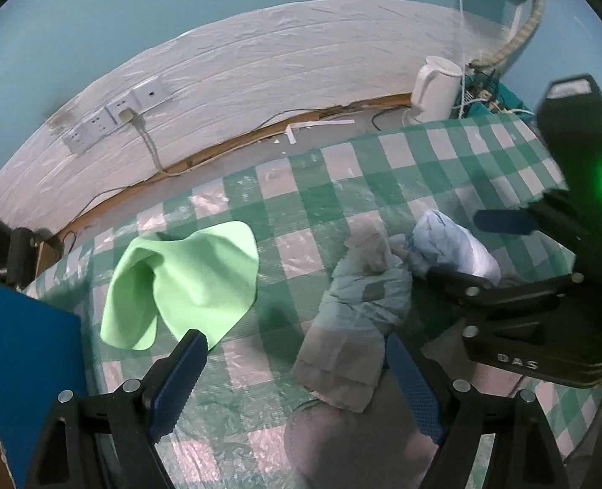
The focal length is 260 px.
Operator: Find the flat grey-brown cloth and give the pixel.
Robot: (357, 446)
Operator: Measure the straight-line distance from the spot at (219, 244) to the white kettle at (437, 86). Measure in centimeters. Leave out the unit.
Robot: 75.7
